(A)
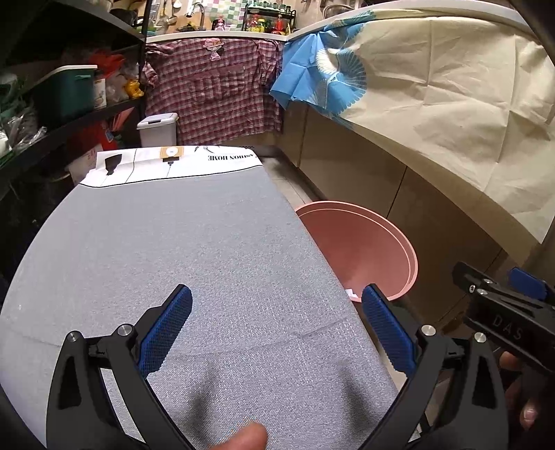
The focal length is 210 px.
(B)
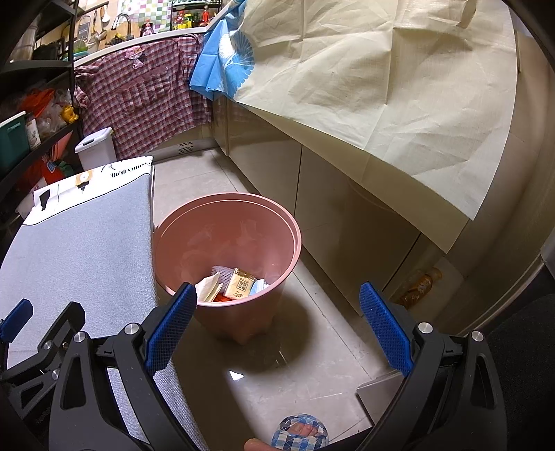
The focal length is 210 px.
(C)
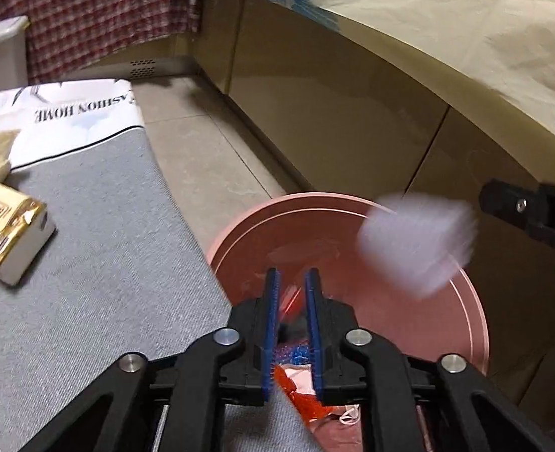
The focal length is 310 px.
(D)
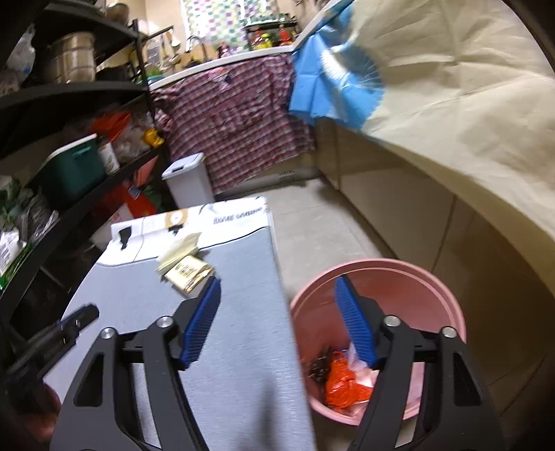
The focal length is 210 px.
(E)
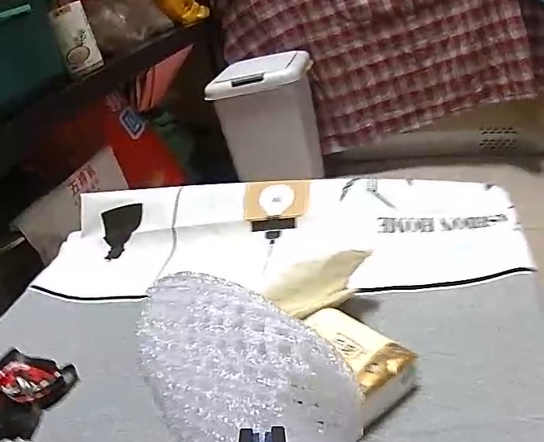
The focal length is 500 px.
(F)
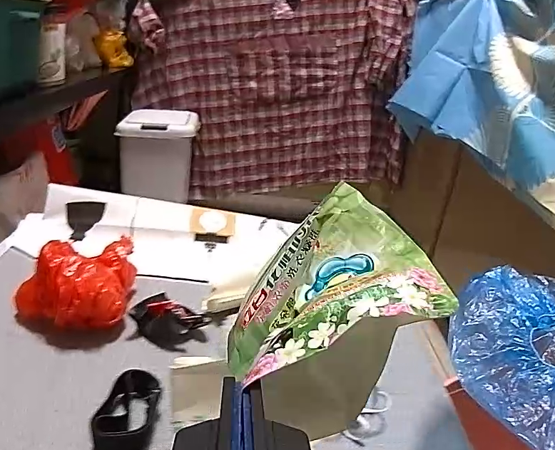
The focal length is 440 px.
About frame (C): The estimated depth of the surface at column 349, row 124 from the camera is 46.7 centimeters.
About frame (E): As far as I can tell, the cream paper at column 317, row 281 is 31.1 centimeters from the camera.
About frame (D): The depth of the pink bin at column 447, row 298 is 21.8 centimeters.
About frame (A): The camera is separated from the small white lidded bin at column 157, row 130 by 82.1 centimeters.
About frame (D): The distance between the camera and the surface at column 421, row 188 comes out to 36.1 centimeters.
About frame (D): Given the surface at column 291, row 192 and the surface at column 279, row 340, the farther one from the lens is the surface at column 291, row 192.
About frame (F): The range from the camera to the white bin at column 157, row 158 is 104.3 centimeters.
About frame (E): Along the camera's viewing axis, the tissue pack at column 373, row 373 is 24.0 centimeters out.
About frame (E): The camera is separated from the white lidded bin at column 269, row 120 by 99.1 centimeters.
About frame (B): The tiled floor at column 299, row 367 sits 40.5 centimeters from the camera.
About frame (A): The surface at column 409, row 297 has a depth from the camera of 45.5 centimeters.
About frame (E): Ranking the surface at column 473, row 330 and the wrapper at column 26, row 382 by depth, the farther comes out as the surface at column 473, row 330.
